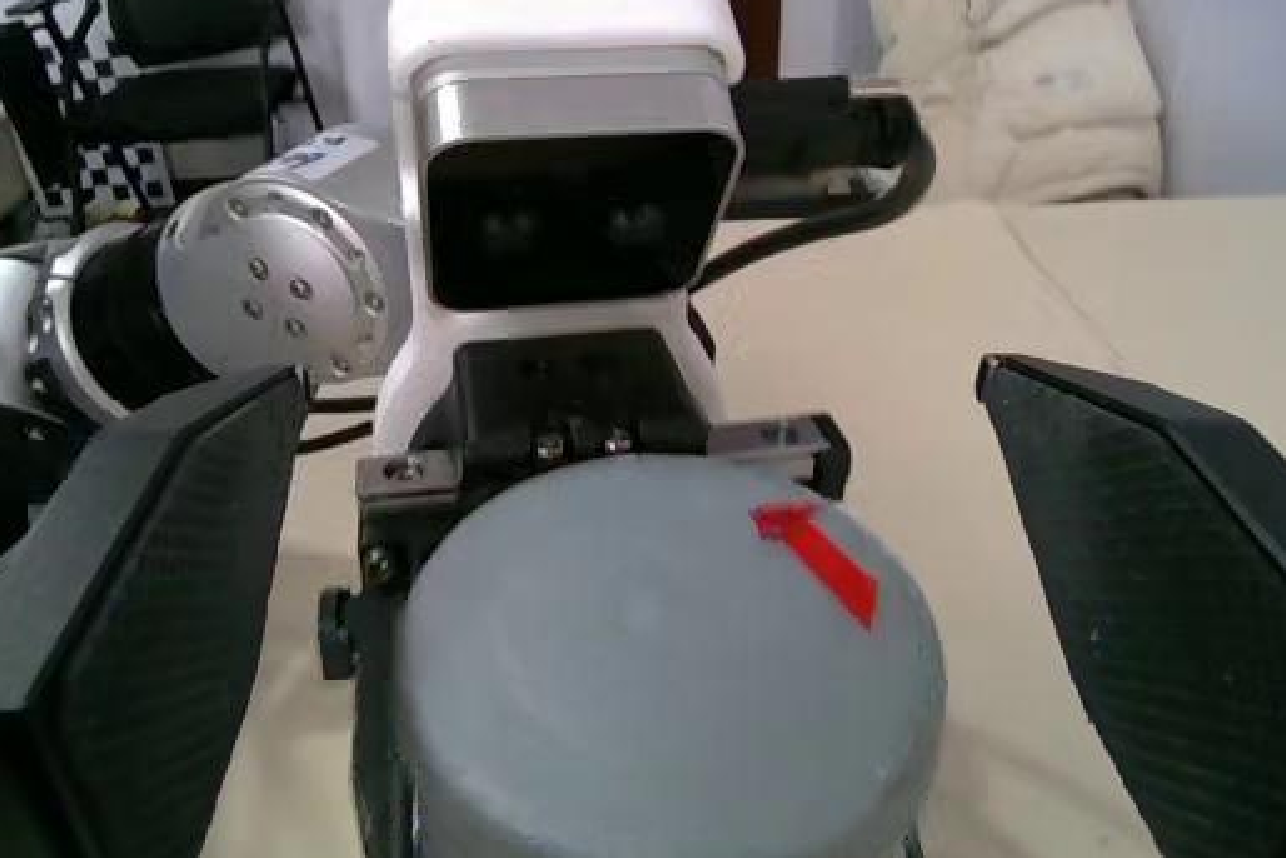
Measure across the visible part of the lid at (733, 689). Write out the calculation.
Real size ≈ 4.6 cm
Edge pixels: (401, 689), (944, 689)
Apparent size = 944 - 401 = 543 px
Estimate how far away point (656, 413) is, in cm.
14.3
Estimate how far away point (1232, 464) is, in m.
0.071
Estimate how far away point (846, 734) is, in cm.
7.6
